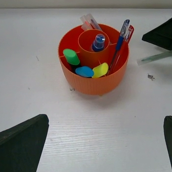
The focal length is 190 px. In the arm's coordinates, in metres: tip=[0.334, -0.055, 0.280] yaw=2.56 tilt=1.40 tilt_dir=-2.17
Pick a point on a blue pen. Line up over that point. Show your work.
Blue pen: at (123, 35)
Spot straight below the gripper: (98, 171)
Error right in the image ≈ 0.039 m
Error up in the image ≈ 0.250 m
Image right, in the arm's axes = (cos(yaw), sin(yaw)) = (cos(2.56), sin(2.56)) = (-0.836, 0.549)
Image up, in the arm's axes = (-sin(yaw), cos(yaw)) = (-0.549, -0.836)
Move = error right · image right + error up · image up = 0.039 · (-0.836, 0.549) + 0.250 · (-0.549, -0.836) = (-0.170, -0.188) m
New position = tip + move = (0.334, -0.055) + (-0.170, -0.188) = (0.164, -0.243) m
Distance to move = √((-0.170)² + (-0.188)²) = 0.253 m
Lined up before moving (within 0.02 m)? 0.253 ≥ 0.02, so no
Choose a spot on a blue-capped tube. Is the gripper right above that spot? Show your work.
Blue-capped tube: at (99, 41)
Spot straight below the gripper: (98, 171)
Error right in the image ≈ -0.009 m
Error up in the image ≈ 0.188 m
Image right, in the arm's axes = (cos(yaw), sin(yaw)) = (cos(2.56), sin(2.56)) = (-0.836, 0.549)
Image up, in the arm's axes = (-sin(yaw), cos(yaw)) = (-0.549, -0.836)
Move = error right · image right + error up · image up = -0.009 · (-0.836, 0.549) + 0.188 · (-0.549, -0.836) = (-0.096, -0.162) m
New position = tip + move = (0.334, -0.055) + (-0.096, -0.162) = (0.238, -0.217) m
Distance to move = √((-0.096)² + (-0.162)²) = 0.188 m
Lined up (within 0.02 m)? 0.188 ≥ 0.02, so no
